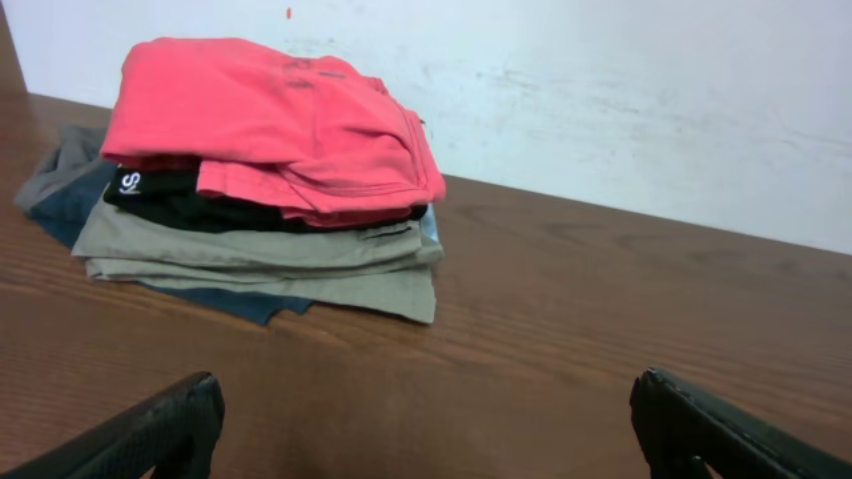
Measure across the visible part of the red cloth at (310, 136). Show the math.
True span ≈ 23.0 cm
Endpoints: (122, 84), (439, 173)
Span in pixels = √((439 - 122)² + (173 - 84)²) = 329 px
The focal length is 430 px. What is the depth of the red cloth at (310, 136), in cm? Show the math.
Distance from the camera = focal length · true span / span in pixels = 430 · 23.0 / 329 = 30.1 cm
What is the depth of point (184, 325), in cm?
30.3
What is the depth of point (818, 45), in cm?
50.2
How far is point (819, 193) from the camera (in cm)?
60.0
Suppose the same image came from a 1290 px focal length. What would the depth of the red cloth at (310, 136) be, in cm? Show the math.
Distance from the camera = focal length · true span / span in pixels = 1290 · 23.0 / 329 = 90.2 cm
